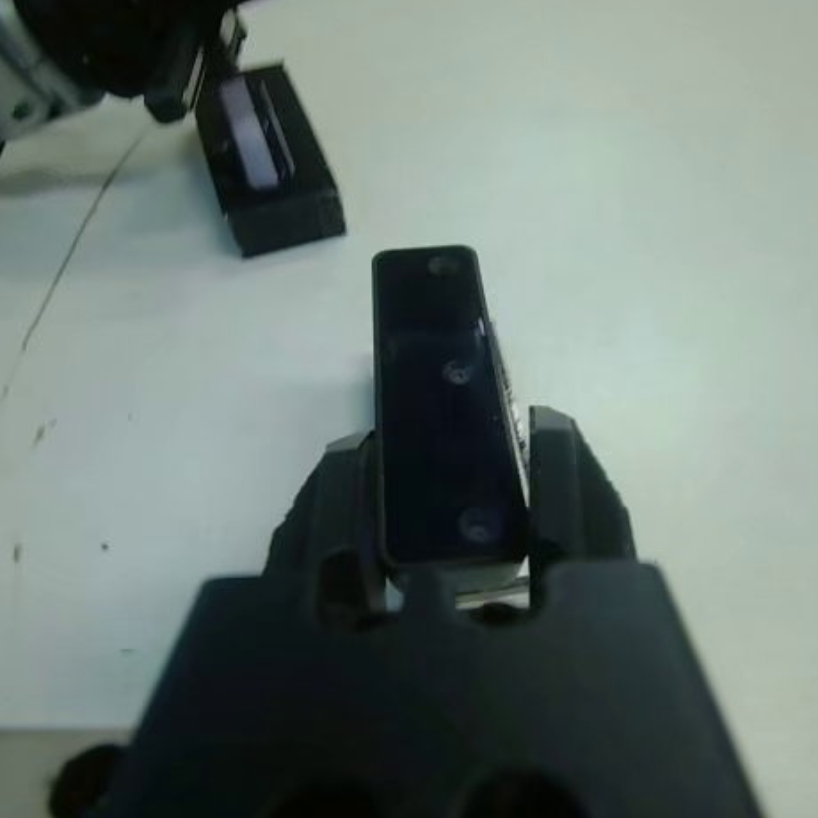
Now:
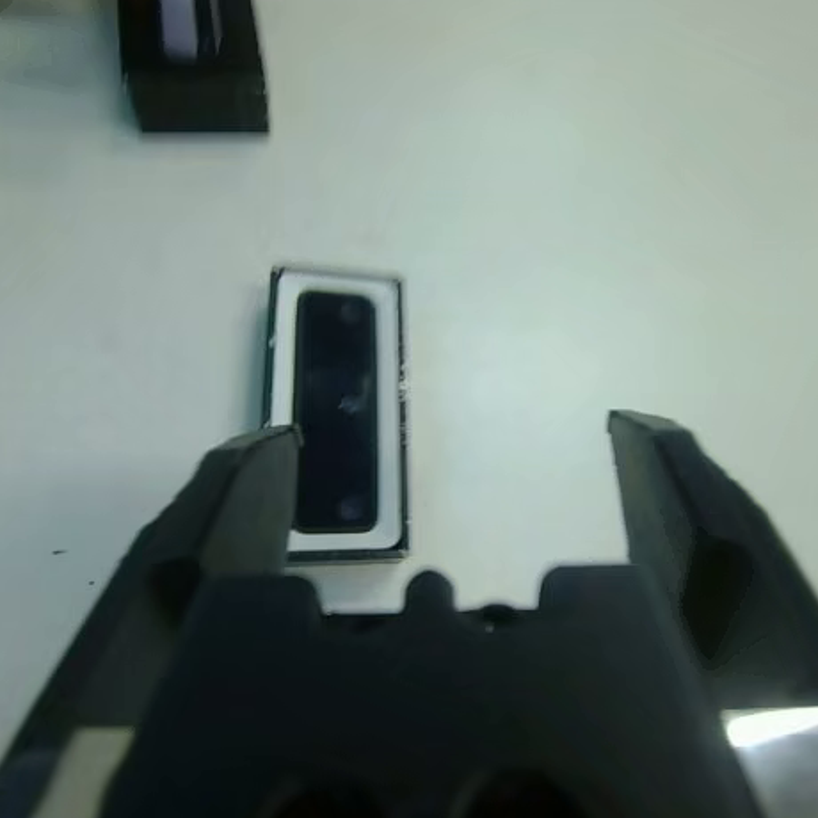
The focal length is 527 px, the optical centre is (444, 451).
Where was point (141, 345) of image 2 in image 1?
[270, 431]
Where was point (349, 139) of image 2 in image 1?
[413, 219]
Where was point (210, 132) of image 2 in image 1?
[297, 242]
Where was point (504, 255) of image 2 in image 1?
[574, 285]
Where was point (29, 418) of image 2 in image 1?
[189, 510]
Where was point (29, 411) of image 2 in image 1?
[188, 504]
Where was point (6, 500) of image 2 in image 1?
[180, 584]
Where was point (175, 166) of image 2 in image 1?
[273, 277]
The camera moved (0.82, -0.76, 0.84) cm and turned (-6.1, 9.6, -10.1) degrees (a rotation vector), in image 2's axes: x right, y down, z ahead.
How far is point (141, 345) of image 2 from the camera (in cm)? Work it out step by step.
Same point in image 1: (270, 431)
Lens distortion: small
Corrected for the turn = (270, 431) rotated by (6.1, -9.6, 10.1) degrees = (175, 330)
Shift in x = 175 - 141 = 34 px
Pixels from centre = 175 - 444 = -269 px
Depth = (focal length * move right - pixels from centre * move ahead) / shift = (527 * 0.82 - (-269) * 0.84) / 34 = (432.14 - (-225.96)) / 34 = 658.1 / 34 = 19.4 cm
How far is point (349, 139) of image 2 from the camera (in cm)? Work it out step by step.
Same point in image 1: (413, 219)
Lens distortion: small
Corrected for the turn = (413, 219) rotated by (6.1, -9.6, 10.1) degrees = (369, 133)
Shift in x = 369 - 349 = 20 px
Pixels from centre = 369 - 444 = -75 px
Depth = (focal length * move right - pixels from centre * move ahead) / shift = (527 * 0.82 - (-75) * 0.84) / 20 = (432.14 - (-63)) / 20 = 495.14 / 20 = 24.8 cm
